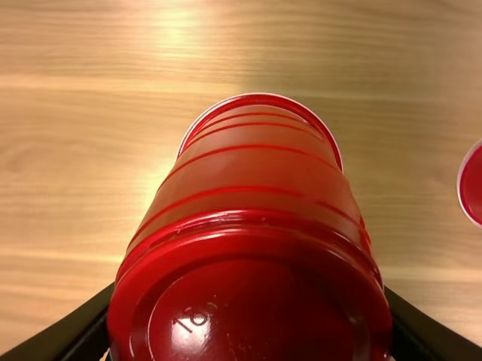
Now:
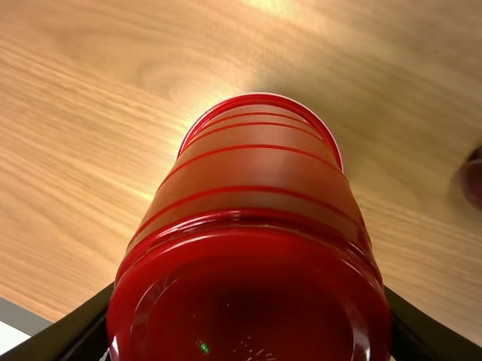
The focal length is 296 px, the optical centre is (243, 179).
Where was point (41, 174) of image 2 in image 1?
out of view
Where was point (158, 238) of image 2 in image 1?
on the gripper
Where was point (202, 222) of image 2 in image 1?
moved
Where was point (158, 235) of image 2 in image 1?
on the gripper
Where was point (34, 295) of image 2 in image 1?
out of view
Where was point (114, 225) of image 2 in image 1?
[15, 288]
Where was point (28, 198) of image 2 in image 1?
out of view
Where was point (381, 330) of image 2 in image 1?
on the gripper
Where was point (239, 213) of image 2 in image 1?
moved
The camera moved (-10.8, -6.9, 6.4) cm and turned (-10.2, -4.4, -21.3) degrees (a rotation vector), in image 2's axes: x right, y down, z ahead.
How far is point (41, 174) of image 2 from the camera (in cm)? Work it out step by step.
Match in image 1: out of view, so can't triangulate
Estimated depth ≈ 24.8 cm
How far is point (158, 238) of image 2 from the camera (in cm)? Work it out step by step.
Match in image 1: it moves with the camera, so can't triangulate
Estimated depth ≈ 6.0 cm
